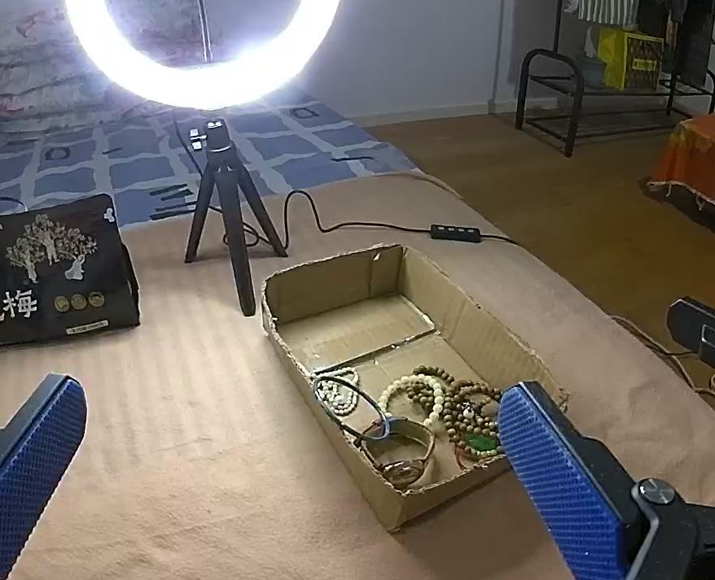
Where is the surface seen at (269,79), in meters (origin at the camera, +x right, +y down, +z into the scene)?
(-0.081, -0.203, 0.449)

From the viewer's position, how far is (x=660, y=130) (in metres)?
2.25

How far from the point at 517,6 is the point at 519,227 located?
1278mm

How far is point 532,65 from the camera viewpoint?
6.607ft

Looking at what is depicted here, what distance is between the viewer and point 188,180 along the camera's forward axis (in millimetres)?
825

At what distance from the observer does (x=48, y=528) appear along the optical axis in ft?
0.98

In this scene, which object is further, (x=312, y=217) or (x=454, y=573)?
(x=312, y=217)

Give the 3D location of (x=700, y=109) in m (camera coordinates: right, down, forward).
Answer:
(2.265, -1.063, 2.529)

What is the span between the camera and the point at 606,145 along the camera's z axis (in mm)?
1978

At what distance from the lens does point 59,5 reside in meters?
0.90

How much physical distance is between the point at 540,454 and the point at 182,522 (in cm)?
31.4

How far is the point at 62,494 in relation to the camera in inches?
12.86

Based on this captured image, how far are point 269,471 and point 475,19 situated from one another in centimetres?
211.1

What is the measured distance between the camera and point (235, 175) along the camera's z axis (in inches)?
19.71

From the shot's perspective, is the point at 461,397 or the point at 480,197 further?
the point at 480,197

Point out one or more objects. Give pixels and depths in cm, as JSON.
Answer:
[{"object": "small tripod", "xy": [221, 175], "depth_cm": 49.5}, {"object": "black snack bag", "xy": [26, 276], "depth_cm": 42.7}, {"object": "open cardboard box", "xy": [482, 329], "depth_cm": 45.6}]

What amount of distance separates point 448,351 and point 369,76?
64.60 inches

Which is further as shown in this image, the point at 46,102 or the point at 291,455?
the point at 46,102
